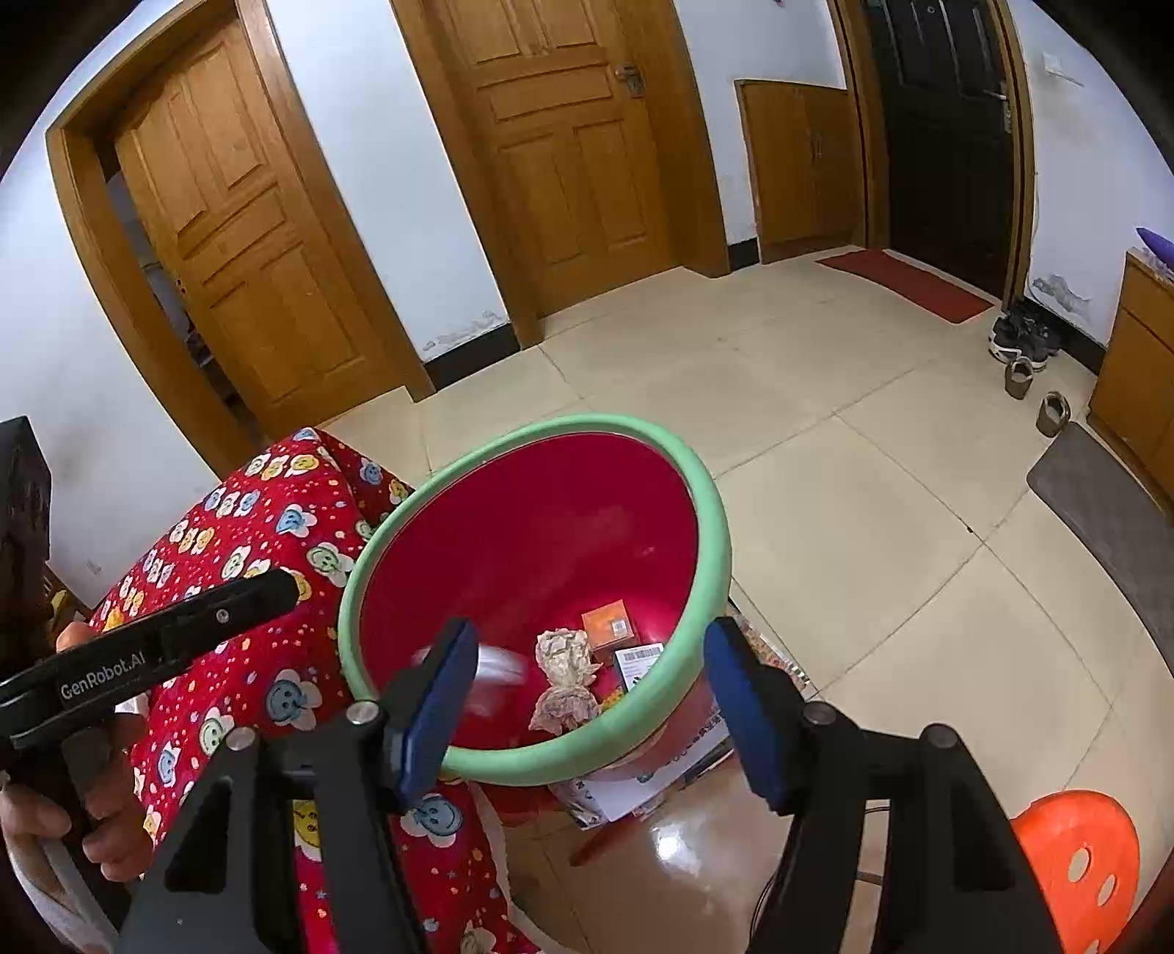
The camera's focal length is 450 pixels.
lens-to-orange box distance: 425mm.
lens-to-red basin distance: 207mm.
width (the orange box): 43mm.
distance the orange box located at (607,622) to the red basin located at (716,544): 241mm.
